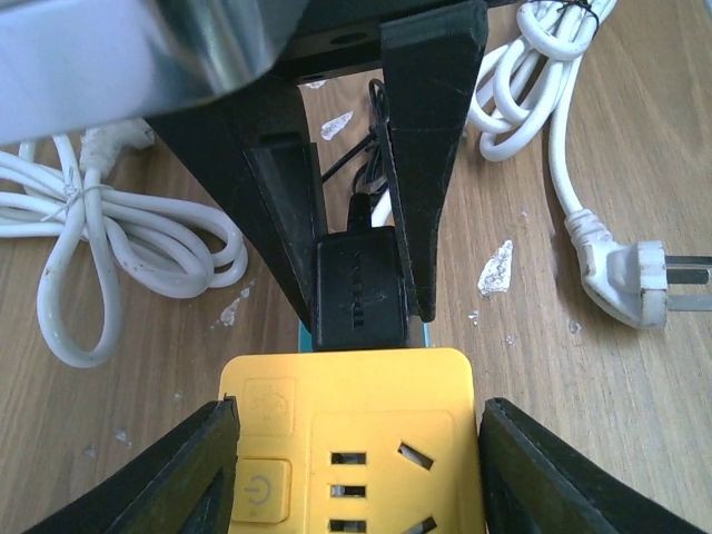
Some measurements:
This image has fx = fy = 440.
Are my fingertips within 7 in of the plug seen at (x=626, y=278)?
yes

